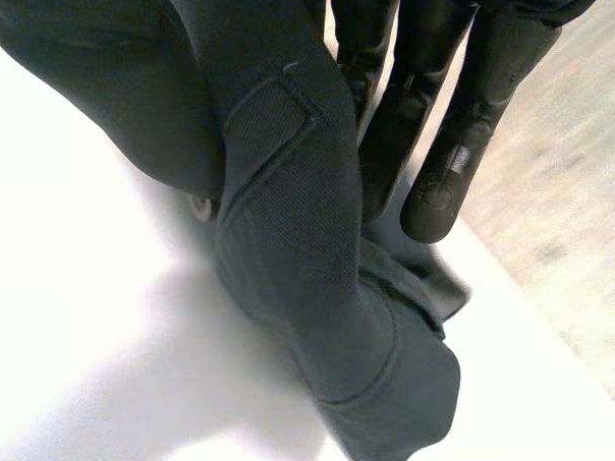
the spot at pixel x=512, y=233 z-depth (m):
0.552
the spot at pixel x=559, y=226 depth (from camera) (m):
0.517
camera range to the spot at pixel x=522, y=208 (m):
0.541
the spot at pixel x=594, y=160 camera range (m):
0.489
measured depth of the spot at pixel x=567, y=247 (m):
0.513
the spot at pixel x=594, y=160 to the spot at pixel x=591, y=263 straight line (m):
0.127
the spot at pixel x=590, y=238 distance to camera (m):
0.498
